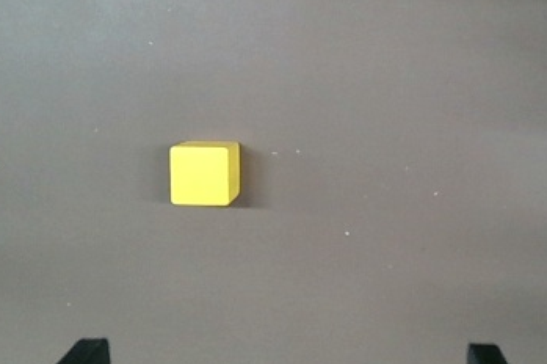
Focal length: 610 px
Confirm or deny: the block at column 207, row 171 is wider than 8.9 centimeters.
No.
